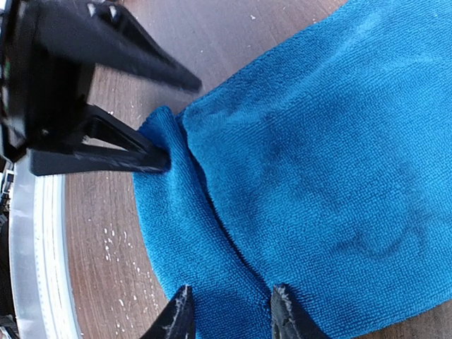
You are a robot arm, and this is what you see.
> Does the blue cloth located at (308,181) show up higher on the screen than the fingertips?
Yes.
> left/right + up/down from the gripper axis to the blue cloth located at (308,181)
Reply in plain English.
The in-plane displacement from the gripper axis to the blue cloth located at (308,181) amounts to 30mm right and 45mm up.
